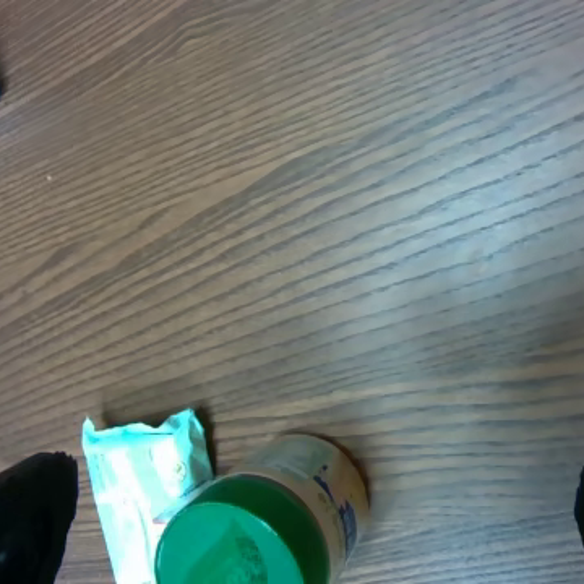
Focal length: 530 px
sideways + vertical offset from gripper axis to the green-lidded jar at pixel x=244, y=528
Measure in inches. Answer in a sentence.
Go 1.2 in to the left and 3.4 in down.
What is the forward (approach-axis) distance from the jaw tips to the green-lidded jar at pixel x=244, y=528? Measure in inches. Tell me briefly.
2.6 in ahead.
